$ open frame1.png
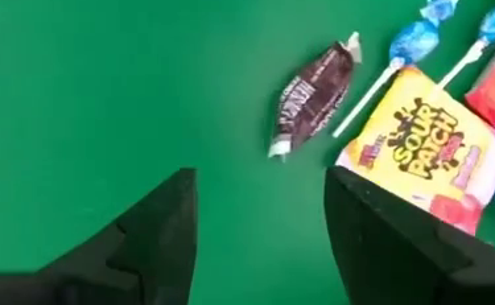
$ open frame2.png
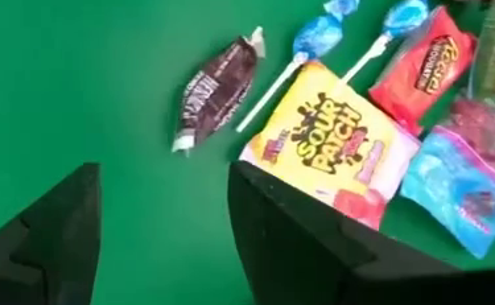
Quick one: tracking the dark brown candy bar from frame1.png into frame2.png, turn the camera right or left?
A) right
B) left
B
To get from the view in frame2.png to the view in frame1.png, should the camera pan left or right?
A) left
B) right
A
